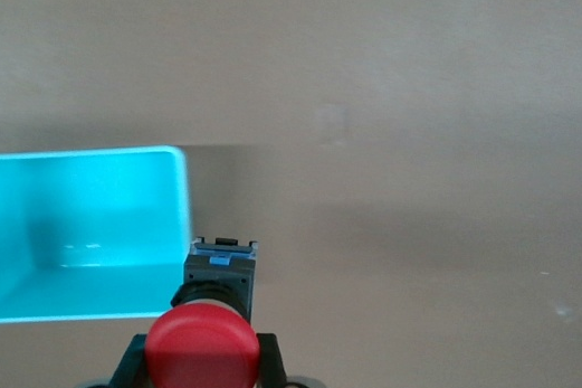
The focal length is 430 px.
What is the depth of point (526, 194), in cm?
32.8
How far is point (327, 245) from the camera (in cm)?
33.8
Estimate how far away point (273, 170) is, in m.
0.325
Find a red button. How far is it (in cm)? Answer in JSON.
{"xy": [200, 347], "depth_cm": 13.9}
